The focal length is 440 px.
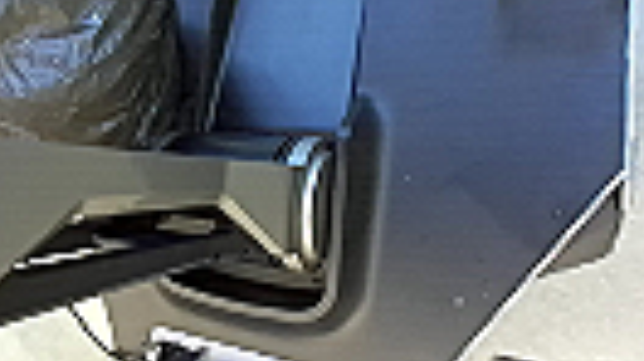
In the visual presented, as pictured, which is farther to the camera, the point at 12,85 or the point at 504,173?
the point at 504,173

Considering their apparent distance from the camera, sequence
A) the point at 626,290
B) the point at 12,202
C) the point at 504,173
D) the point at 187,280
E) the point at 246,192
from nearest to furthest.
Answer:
the point at 12,202
the point at 246,192
the point at 504,173
the point at 187,280
the point at 626,290

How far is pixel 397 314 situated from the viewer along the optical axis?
0.40 metres

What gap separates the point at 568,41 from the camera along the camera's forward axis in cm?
38.8

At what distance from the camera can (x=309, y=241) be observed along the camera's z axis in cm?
36.8

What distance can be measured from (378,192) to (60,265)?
0.28 m

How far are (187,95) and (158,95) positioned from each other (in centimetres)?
12.3

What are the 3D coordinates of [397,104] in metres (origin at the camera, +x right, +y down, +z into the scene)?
(0.071, -0.072, 0.421)

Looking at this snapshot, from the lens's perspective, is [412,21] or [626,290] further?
[626,290]

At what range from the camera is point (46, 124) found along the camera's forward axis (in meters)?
0.32

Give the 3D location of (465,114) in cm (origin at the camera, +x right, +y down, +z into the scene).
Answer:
(12.9, -6.0, 40.5)

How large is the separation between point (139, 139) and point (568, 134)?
0.37 meters

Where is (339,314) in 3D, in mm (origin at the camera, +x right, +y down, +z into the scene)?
(15, 122, 407)

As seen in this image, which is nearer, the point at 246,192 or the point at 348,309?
the point at 246,192

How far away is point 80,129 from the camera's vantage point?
0.34m

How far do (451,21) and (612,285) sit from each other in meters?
0.43

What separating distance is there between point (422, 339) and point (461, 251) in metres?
0.08

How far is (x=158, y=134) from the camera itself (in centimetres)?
41.2

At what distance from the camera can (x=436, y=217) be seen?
400mm

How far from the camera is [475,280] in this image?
386mm

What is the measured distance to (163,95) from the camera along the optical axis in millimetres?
403

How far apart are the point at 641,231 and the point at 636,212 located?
0.084ft

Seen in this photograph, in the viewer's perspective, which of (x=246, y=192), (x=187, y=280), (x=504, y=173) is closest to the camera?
(x=246, y=192)
